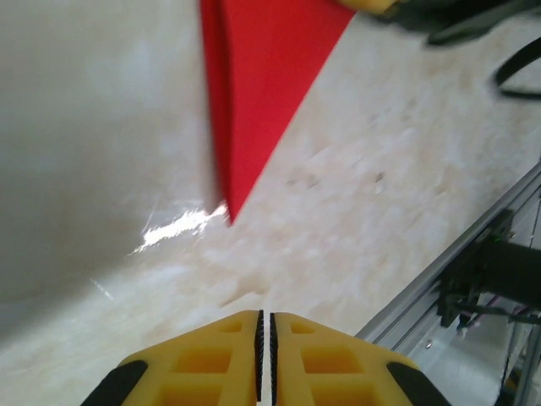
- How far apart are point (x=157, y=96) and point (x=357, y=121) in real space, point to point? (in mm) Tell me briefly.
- Around 111 millimetres.
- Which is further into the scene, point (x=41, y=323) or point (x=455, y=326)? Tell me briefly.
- Point (x=455, y=326), I'd say.
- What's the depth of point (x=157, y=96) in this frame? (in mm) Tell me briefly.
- 105 millimetres or so.
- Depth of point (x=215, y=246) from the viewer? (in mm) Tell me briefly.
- Roughly 133 millimetres from the viewpoint.
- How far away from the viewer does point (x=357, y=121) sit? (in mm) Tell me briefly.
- It's about 177 millimetres away.
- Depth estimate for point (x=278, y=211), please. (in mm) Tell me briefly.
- It's about 152 millimetres away.
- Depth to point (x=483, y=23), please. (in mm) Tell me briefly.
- Depth: 102 millimetres.
